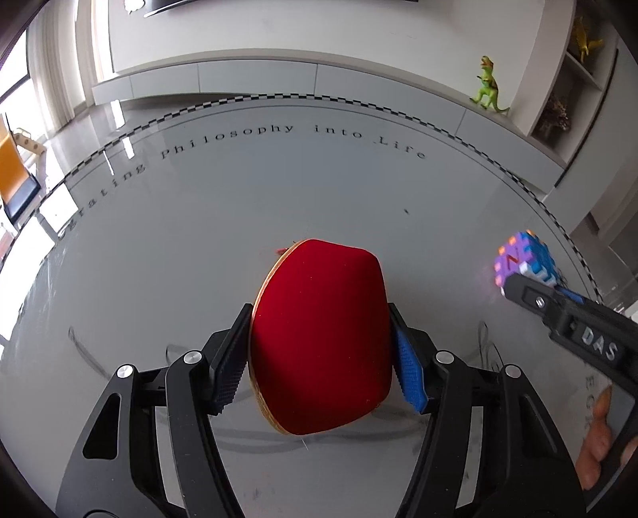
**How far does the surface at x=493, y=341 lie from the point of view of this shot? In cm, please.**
From where the picture was taken, the surface at x=493, y=341 is about 13.2 cm away.

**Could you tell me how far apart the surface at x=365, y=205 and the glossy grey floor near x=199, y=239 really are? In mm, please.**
The straight-line distance between the surface at x=365, y=205 and the glossy grey floor near x=199, y=239 is 127 mm.

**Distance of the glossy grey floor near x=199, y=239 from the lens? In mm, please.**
In this image, the depth of the glossy grey floor near x=199, y=239 is roughly 154 mm.

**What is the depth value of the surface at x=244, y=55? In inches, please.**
The camera is separated from the surface at x=244, y=55 by 33.1 in.

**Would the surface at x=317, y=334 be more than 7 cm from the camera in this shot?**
Yes.

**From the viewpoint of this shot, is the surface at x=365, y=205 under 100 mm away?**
No.

